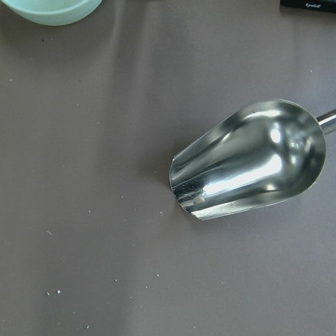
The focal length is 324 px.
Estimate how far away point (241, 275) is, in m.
0.33
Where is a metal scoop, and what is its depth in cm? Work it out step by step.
Position in the image: (251, 164)
Endpoints: (257, 103), (281, 201)
Size in the image = √((281 − 257)² + (201 − 103)²) = 101 px
Physical size ≈ 10.2 cm
Distance from the camera = focal length × physical size ÷ size in the image = 324 × 10.2 ÷ 101 = 32.7 cm
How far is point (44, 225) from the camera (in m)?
0.34
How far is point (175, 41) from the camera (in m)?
0.36
